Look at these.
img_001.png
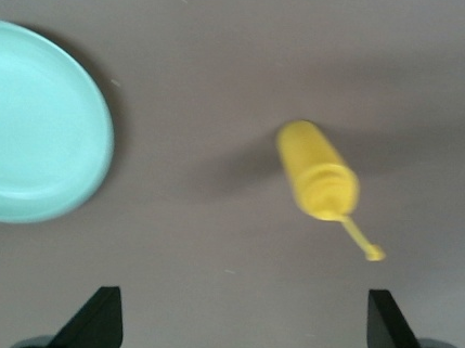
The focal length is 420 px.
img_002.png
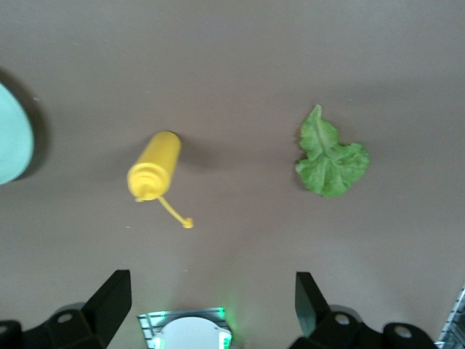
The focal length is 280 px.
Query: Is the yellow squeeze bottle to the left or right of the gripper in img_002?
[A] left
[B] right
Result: A
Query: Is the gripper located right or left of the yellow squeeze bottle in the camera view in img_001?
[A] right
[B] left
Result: B
